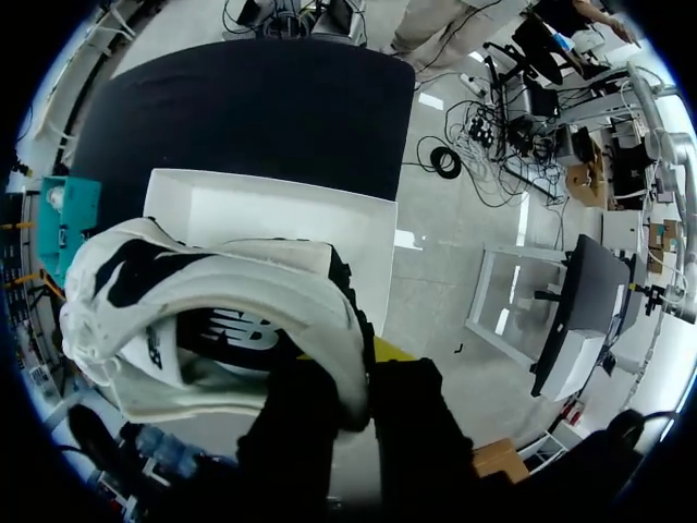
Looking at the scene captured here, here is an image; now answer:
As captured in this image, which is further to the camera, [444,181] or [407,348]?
[407,348]

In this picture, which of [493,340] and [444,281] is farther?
[444,281]

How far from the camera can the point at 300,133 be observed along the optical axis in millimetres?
386

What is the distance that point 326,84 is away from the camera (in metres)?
0.377

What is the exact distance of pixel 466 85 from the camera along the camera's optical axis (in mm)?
1143

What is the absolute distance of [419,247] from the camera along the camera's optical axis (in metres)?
1.255

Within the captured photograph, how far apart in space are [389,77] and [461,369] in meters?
1.759

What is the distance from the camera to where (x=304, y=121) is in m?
0.384

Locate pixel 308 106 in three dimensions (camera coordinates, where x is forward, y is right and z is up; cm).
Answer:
(38.0, -9.0, 29.8)

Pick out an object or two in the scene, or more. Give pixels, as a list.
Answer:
- white shoe [208, 316]

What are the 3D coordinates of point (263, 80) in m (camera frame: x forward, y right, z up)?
(0.357, -0.196, 0.379)

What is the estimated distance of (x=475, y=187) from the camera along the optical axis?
4.092 feet

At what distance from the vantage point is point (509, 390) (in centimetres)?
155.5

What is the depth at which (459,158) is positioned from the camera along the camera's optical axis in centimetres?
120.3

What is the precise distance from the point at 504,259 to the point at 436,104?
3.658ft

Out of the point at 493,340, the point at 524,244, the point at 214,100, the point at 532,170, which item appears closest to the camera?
the point at 214,100

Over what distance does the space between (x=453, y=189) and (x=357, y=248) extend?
1.073 meters

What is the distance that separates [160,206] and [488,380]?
7.242 feet
